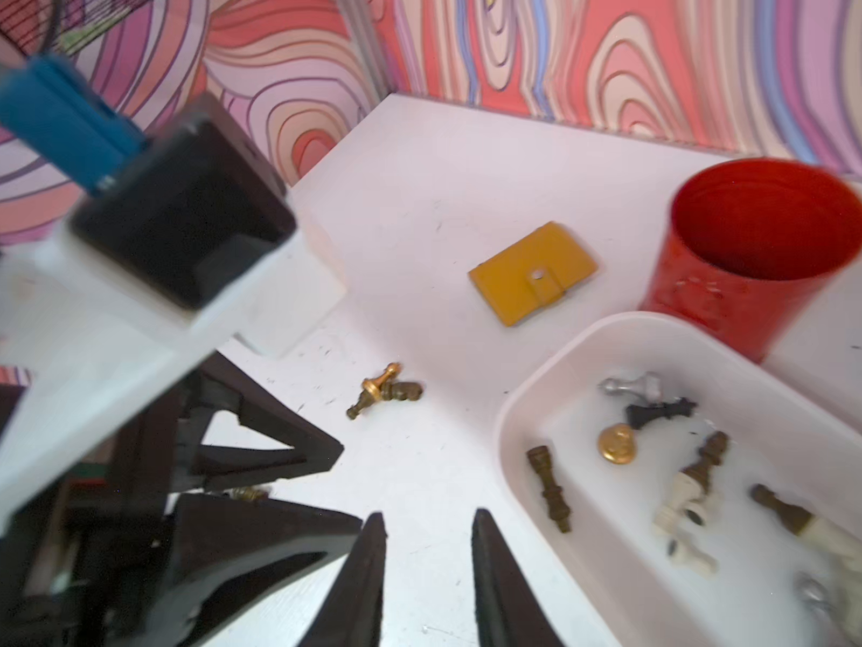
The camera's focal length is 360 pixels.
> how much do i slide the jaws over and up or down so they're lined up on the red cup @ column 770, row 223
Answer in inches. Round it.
right 9, up 1
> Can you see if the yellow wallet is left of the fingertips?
nope
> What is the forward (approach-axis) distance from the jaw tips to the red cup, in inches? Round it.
8
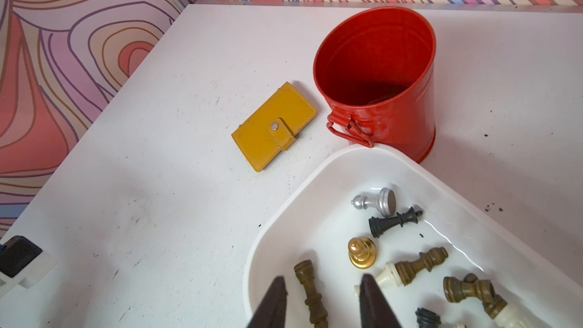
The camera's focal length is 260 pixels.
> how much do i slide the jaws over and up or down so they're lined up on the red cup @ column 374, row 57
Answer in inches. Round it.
right 2, up 2
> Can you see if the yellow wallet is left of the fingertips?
yep
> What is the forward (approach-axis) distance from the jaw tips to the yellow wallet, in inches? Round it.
10
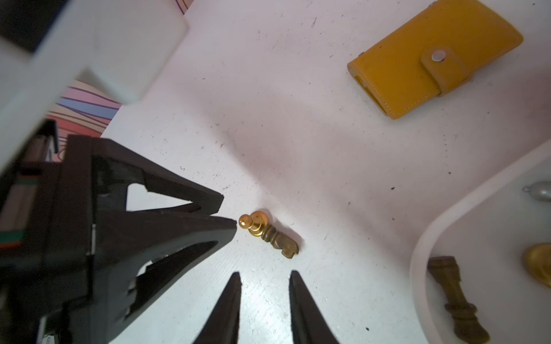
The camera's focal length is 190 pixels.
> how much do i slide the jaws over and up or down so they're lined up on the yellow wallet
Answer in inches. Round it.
right 6, up 4
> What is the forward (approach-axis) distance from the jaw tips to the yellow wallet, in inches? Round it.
5
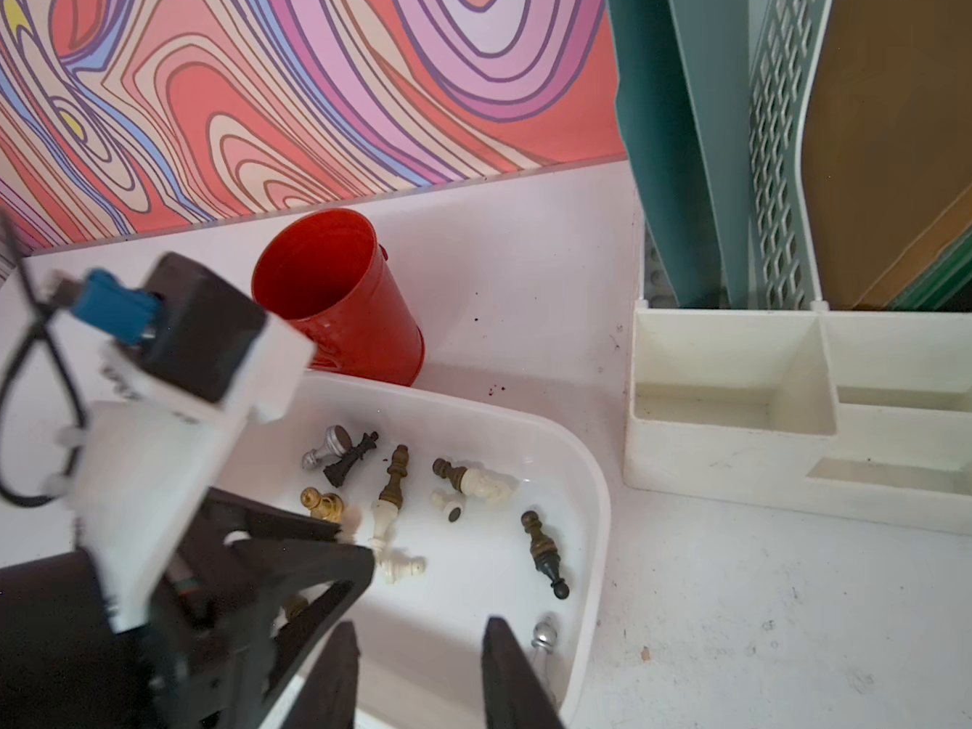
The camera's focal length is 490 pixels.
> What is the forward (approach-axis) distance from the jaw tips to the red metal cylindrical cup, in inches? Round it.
13
